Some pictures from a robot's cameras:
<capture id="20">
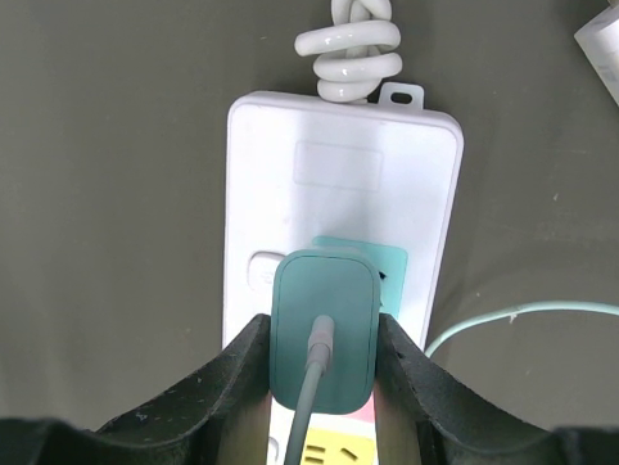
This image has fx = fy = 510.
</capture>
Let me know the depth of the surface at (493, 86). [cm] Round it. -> Looking through the camera, the surface at (493, 86) is about 17 cm away.
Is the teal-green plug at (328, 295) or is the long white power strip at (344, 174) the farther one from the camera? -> From the camera's viewpoint, the farther of the teal-green plug at (328, 295) and the long white power strip at (344, 174) is the long white power strip.
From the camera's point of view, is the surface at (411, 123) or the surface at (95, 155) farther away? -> Between the surface at (411, 123) and the surface at (95, 155), the one that lies farther from the camera is the surface at (95, 155).
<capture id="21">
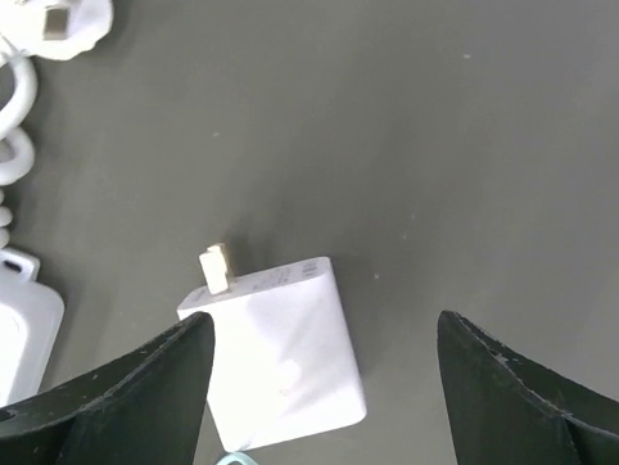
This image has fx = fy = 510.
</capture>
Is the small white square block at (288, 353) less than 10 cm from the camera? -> nope
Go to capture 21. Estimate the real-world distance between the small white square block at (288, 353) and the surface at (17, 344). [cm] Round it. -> A straight line from the small white square block at (288, 353) to the surface at (17, 344) would be 9 cm long.
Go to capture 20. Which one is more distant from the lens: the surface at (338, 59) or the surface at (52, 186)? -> Looking at the surface at (338, 59) and the surface at (52, 186), the one further back is the surface at (52, 186).
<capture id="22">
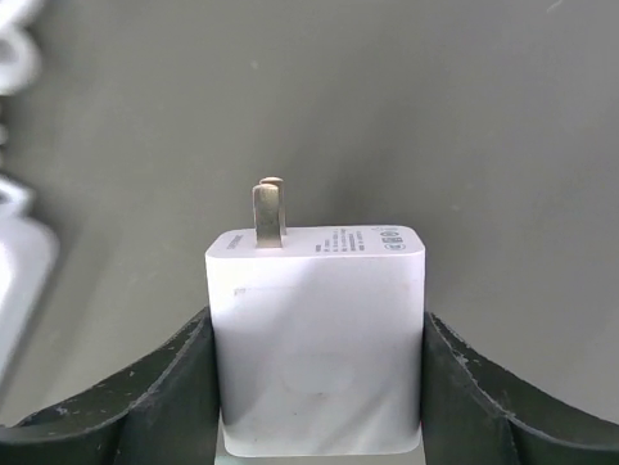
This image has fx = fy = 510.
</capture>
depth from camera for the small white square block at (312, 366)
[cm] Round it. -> The camera is separated from the small white square block at (312, 366) by 12 cm.
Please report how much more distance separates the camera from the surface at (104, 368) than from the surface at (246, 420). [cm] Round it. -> Along the optical axis, the surface at (104, 368) is offset behind the surface at (246, 420) by 5 cm.
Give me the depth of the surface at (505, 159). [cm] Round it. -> The z-distance from the camera to the surface at (505, 159) is 16 cm.
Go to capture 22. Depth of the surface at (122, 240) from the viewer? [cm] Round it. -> The image puts the surface at (122, 240) at a depth of 17 cm.
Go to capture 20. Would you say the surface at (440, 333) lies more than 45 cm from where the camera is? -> nope
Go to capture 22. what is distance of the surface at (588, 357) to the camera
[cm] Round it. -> From where the picture was taken, the surface at (588, 357) is about 18 cm away.
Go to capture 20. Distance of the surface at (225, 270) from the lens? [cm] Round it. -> Relative to the camera, the surface at (225, 270) sits at a depth of 19 cm.
